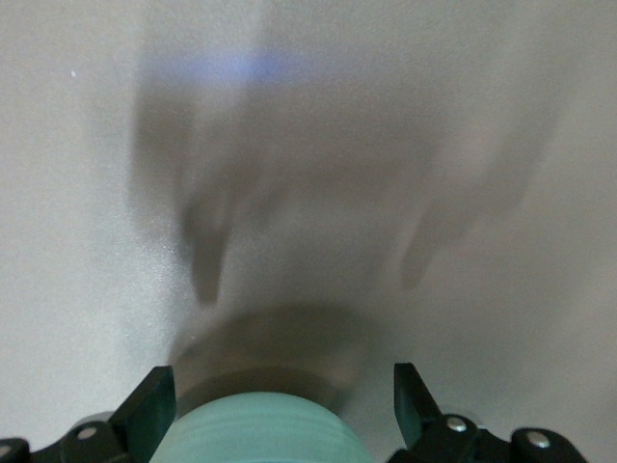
Estimate how far from the lens the spot at <150, 433> is.
1) 12.5 cm 2) 6.7 cm 3) 3.6 cm
=> 1
Does the spot at <292, 258> appear closer to the camera than the spot at <306, 142> in this picture?
1) Yes 2) No
=> 2
I'd like to know the distance between the spot at <344, 337> and the spot at <252, 393>.
1) 7.7 cm 2) 2.7 cm 3) 5.5 cm 4) 3.9 cm
=> 3
how far is it the spot at <292, 258> to the spot at <306, 142>
1) 11.0 cm 2) 23.3 cm 3) 2.5 cm 4) 5.2 cm
=> 4
